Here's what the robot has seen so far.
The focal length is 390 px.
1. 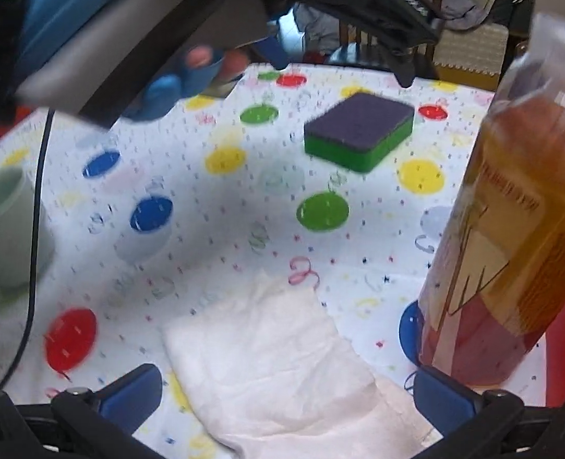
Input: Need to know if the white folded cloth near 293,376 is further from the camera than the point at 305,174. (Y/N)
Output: N
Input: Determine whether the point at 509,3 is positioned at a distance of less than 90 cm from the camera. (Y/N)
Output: N
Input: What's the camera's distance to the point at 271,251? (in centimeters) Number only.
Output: 26.8
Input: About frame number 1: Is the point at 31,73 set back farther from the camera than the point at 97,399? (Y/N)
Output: Y
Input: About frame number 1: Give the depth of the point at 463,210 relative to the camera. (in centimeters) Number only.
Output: 15.1
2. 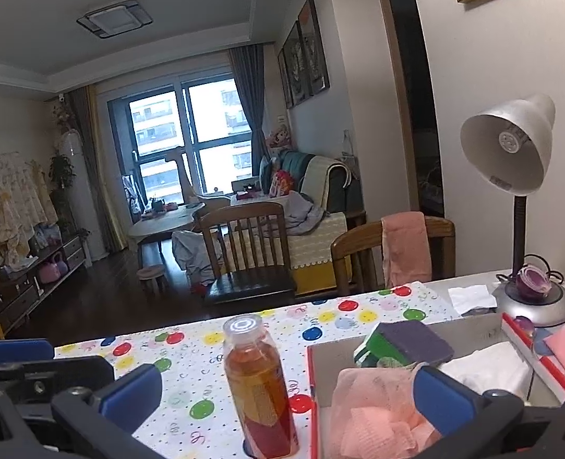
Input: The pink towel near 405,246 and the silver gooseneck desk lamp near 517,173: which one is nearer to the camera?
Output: silver gooseneck desk lamp
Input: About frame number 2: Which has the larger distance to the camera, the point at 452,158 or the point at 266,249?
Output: point at 266,249
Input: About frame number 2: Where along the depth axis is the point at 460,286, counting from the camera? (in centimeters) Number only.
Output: 78.9
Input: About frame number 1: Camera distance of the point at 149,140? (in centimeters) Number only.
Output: 39.8
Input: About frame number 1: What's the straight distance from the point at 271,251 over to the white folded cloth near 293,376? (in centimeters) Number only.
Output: 9.6
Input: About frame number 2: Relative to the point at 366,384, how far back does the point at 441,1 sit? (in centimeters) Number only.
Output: 63.1
